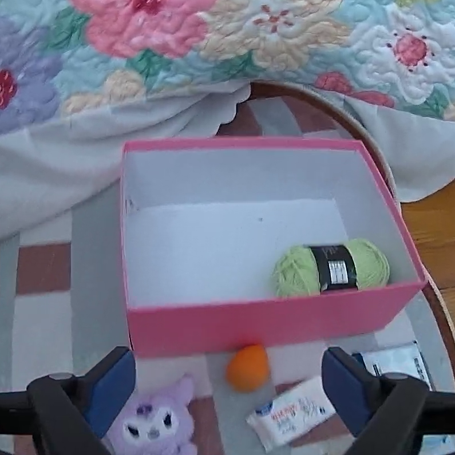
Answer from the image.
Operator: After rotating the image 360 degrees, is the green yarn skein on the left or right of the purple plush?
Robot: right
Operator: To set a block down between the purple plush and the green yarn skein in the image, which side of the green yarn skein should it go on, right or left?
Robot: left
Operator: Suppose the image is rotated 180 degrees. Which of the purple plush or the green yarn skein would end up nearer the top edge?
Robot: the purple plush
